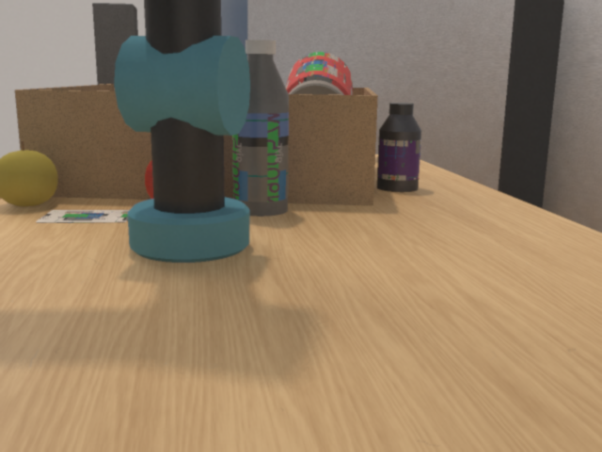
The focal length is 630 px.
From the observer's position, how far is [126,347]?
0.342m

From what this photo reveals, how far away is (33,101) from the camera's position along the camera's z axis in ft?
2.303

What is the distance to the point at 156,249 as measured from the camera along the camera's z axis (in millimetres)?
487

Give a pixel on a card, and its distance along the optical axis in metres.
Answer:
(85, 217), 0.630 metres

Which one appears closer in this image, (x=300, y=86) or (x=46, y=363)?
(x=46, y=363)

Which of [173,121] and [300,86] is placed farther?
[300,86]

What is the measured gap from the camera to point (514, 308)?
15.95 inches

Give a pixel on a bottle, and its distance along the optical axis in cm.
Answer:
[399, 150], 77.1 cm

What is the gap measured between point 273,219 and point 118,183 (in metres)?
0.202

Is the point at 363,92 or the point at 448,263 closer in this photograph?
the point at 448,263

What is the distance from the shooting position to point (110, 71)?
8.135ft

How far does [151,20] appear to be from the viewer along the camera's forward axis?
0.470 meters

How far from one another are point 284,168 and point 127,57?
0.717 ft

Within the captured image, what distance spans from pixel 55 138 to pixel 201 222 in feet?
1.042

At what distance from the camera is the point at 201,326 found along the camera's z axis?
370 mm

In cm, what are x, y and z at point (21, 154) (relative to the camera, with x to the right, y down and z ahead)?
(-28.9, -7.3, 65.4)

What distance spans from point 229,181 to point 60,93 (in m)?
0.209

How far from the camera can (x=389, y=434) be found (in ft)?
0.863

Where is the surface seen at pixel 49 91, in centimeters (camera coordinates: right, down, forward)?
(-27.8, -14.8, 69.8)
